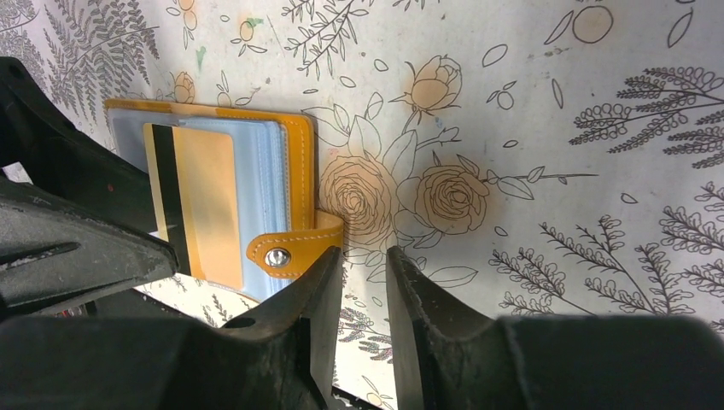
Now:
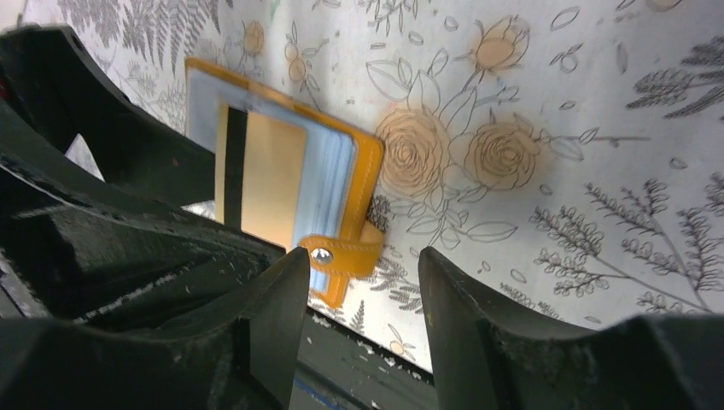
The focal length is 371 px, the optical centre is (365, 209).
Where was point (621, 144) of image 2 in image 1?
[570, 181]
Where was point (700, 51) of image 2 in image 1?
[633, 84]
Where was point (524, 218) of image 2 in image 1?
[483, 261]
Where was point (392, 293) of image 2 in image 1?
[361, 344]
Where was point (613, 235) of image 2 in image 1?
[575, 274]
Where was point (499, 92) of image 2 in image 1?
[439, 133]
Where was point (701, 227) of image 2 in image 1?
[661, 262]
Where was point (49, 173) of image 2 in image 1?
moved
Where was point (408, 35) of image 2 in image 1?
[339, 79]
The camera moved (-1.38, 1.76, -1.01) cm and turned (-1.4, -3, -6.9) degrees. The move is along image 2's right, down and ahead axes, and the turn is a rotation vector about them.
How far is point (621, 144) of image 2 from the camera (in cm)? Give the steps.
Match in image 1: (570, 181)
Lens distortion: small
Without the rotation = (570, 181) rotated by (1.4, 3, 6.9) degrees = (599, 198)
Parallax in y = 198 − 144 = 54 px
Pixels from centre = 198 − 209 = -11 px
Depth = (focal length × move down − pixels from centre × move ahead) / parallax = (371 × 1.76 − (-11) × (-1.01)) / 54 = (652.96 − 11.11) / 54 = 641.85 / 54 = 11.9 cm
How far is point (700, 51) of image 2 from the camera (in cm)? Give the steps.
Match in image 1: (633, 84)
Lens distortion: small
Without the rotation = (633, 84) rotated by (1.4, 3, 6.9) degrees = (681, 104)
Parallax in y = 104 − 51 = 53 px
Pixels from centre = 104 − 209 = -105 px
Depth = (focal length × move down − pixels from centre × move ahead) / parallax = (371 × 1.76 − (-105) × (-1.01)) / 53 = (652.96 − 106.05) / 53 = 546.91 / 53 = 10.3 cm
